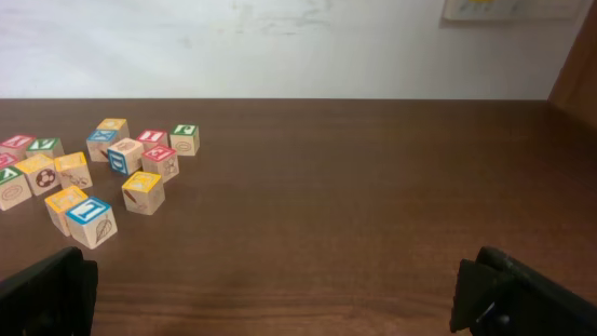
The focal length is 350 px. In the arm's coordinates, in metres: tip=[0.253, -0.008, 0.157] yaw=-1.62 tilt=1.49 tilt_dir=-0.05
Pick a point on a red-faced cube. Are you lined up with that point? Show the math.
Red-faced cube: at (159, 158)
Spot straight below the gripper: below the image
Gap right in the image ≈ -0.112 m
Gap up in the image ≈ 0.268 m
Image right, in the arm's axes = (cos(yaw), sin(yaw)) = (cos(-1.62), sin(-1.62)) = (-0.049, -0.999)
Image up, in the arm's axes = (-sin(yaw), cos(yaw)) = (0.999, -0.049)
Move = gap right × image right + gap up × image up = -0.112 × (-0.049, -0.999) + 0.268 × (0.999, -0.049) = (0.273, 0.099) m
New position = tip + move = (0.253, -0.008) + (0.273, 0.099) = (0.526, 0.091) m
Length of the move = √(0.273² + 0.099²) = 0.290 m
Lined up (within 0.02 m)? 0.290 ≥ 0.02, so no
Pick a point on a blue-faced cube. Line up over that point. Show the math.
Blue-faced cube: at (92, 224)
Spot straight below the gripper: below the image
Gap right in the image ≈ -0.146 m
Gap up in the image ≈ 0.166 m
Image right, in the arm's axes = (cos(yaw), sin(yaw)) = (cos(-1.62), sin(-1.62)) = (-0.049, -0.999)
Image up, in the arm's axes = (-sin(yaw), cos(yaw)) = (0.999, -0.049)
Move = gap right × image right + gap up × image up = -0.146 × (-0.049, -0.999) + 0.166 × (0.999, -0.049) = (0.173, 0.138) m
New position = tip + move = (0.253, -0.008) + (0.173, 0.138) = (0.426, 0.130) m
Length of the move = √(0.173² + 0.138²) = 0.221 m
Lined up before moving (within 0.02 m)? 0.221 ≥ 0.02, so no
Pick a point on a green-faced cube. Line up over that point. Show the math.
Green-faced cube: at (5, 185)
Spot straight below the gripper: below the image
Gap right in the image ≈ -0.259 m
Gap up in the image ≈ 0.220 m
Image right, in the arm's axes = (cos(yaw), sin(yaw)) = (cos(-1.62), sin(-1.62)) = (-0.049, -0.999)
Image up, in the arm's axes = (-sin(yaw), cos(yaw)) = (0.999, -0.049)
Move = gap right × image right + gap up × image up = -0.259 × (-0.049, -0.999) + 0.220 × (0.999, -0.049) = (0.232, 0.248) m
New position = tip + move = (0.253, -0.008) + (0.232, 0.248) = (0.485, 0.240) m
Length of the move = √(0.232² + 0.248²) = 0.340 m
Lined up before moving (within 0.02 m)? 0.340 ≥ 0.02, so no
